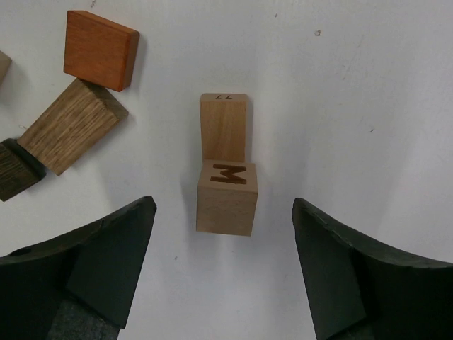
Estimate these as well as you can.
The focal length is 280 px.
Question: If the reddish-brown block near column 101, row 46 were slid to the dark brown block near column 21, row 171, which way would it move in the image, down or up?
Answer: down

Question: Which direction, right or left, takes the gripper closer to the reddish-brown block near column 101, row 46?
Answer: left

Question: In camera terms, the target is the reddish-brown block near column 101, row 46: what left/right, up/down and forward/back move should the grainy tan block near column 227, row 197 make to get there?
Answer: 60 mm left, then 73 mm up, then 5 mm back

Question: would the gripper's fingertips end up beyond the dark brown block near column 21, row 171 after going 50 mm forward? Return a boolean.
Answer: true

Question: Keeping the dark brown block near column 21, row 171 where it is, which way must the reddish-brown block near column 101, row 46 be moved to reach it, right or left?
Answer: left

